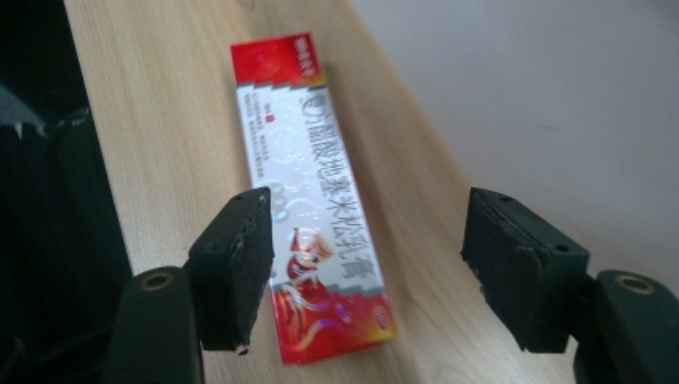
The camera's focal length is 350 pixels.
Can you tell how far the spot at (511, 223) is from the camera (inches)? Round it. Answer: Estimated at 3 inches.
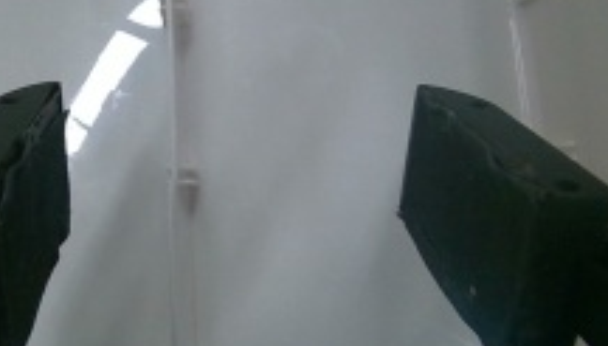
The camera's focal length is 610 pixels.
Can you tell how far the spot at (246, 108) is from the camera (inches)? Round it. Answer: Estimated at 6 inches.
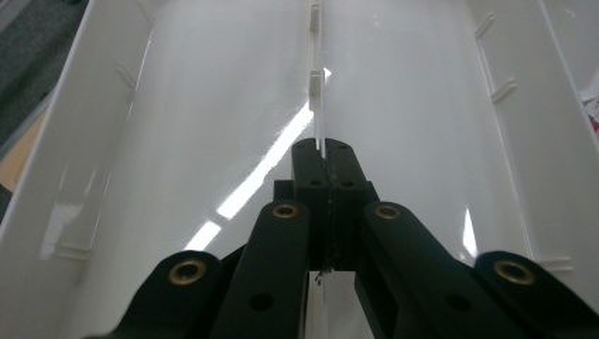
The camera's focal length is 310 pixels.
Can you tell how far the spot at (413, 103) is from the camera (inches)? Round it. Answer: Estimated at 7 inches.
